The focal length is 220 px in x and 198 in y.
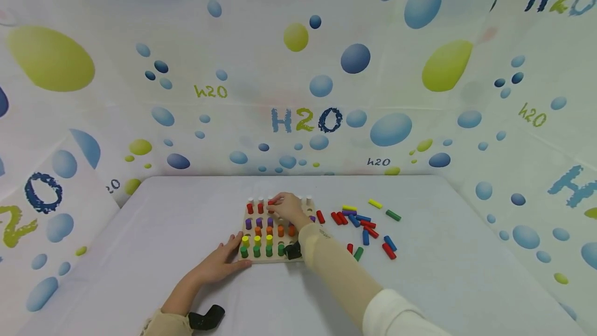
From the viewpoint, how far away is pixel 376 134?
683mm

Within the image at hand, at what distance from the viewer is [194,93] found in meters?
0.555

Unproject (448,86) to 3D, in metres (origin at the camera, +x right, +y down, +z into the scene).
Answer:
(0.376, -0.235, 0.587)

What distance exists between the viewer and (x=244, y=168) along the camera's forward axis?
2.461ft

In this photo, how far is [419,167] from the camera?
2.602ft

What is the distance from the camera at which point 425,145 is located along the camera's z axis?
2.389 feet

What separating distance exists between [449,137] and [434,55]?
1.034ft

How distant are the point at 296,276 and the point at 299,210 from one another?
6.09 inches

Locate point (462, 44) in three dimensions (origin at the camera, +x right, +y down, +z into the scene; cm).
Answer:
(36.0, -31.0, 51.0)

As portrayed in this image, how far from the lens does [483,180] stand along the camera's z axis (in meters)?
0.654

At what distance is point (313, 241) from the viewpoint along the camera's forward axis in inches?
15.26

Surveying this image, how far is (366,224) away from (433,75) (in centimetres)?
45.2

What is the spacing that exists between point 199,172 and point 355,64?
593 millimetres

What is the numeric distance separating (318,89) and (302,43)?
123 millimetres

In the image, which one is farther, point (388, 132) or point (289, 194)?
point (388, 132)

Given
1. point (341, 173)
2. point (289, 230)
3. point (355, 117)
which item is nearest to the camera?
point (289, 230)

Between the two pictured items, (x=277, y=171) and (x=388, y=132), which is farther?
(x=277, y=171)

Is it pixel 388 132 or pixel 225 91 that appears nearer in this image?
pixel 225 91

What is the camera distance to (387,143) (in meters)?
0.710

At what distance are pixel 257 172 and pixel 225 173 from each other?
10.7cm

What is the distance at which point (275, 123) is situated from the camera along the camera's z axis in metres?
0.622

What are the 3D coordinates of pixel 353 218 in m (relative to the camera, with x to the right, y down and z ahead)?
(0.132, 0.155, 0.609)

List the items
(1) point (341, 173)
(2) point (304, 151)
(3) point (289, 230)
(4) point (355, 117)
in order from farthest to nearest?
(1) point (341, 173)
(2) point (304, 151)
(4) point (355, 117)
(3) point (289, 230)
